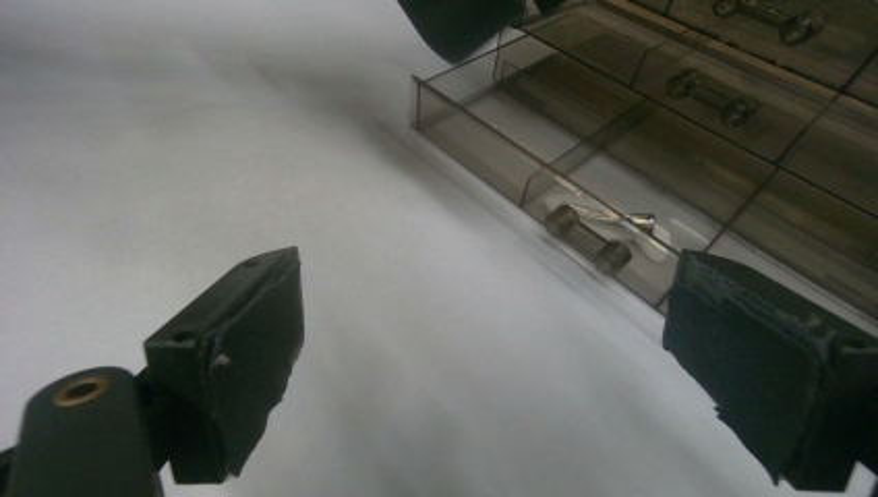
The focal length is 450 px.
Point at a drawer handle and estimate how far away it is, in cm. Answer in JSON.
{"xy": [686, 85], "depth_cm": 19.7}
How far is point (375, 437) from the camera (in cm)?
13.9
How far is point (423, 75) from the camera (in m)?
0.28
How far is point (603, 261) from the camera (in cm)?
17.5
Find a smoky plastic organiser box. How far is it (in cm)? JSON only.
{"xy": [665, 129], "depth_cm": 21.3}
